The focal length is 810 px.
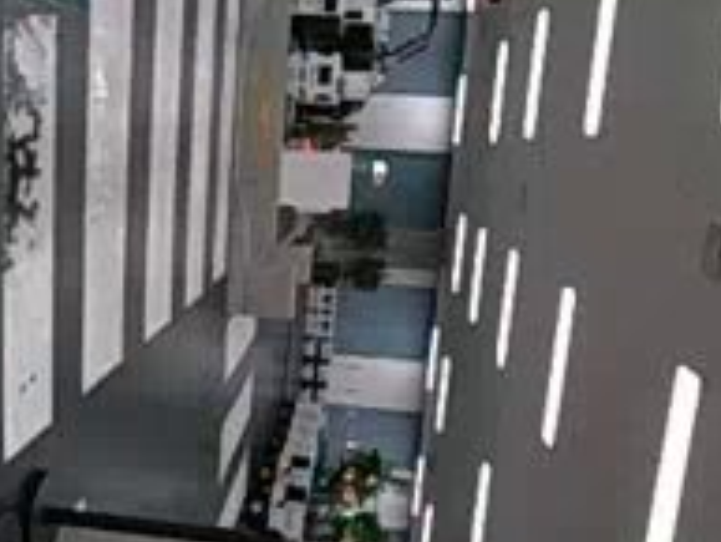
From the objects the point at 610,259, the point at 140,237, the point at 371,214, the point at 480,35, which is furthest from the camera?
the point at 371,214

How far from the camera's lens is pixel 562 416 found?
6.367 m

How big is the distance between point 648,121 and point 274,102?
11.195ft

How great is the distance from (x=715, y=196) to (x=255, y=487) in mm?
6570

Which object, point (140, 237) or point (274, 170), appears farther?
point (274, 170)

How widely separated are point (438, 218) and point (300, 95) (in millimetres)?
4787

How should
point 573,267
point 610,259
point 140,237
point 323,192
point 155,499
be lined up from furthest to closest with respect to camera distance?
point 323,192
point 573,267
point 610,259
point 155,499
point 140,237

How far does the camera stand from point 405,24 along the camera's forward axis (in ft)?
42.595

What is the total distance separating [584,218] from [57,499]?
460.0cm

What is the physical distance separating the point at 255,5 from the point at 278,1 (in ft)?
2.821

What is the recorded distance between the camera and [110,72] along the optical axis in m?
3.165

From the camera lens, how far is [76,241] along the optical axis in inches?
114.37

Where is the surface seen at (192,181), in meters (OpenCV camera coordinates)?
(-1.026, -0.545, 4.858)

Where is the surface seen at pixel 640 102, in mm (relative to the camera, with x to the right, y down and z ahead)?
(1663, -1017, 5372)

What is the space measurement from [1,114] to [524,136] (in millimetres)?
7179

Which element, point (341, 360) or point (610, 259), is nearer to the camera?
point (610, 259)

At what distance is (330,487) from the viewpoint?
1067.4cm

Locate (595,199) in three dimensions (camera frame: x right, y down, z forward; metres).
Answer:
(1.618, -0.492, 6.148)

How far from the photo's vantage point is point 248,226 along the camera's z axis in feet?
22.590

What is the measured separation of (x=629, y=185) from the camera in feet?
17.897

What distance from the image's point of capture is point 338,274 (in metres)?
13.391

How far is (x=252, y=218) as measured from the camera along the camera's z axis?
6952 mm

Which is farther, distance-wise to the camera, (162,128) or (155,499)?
(155,499)
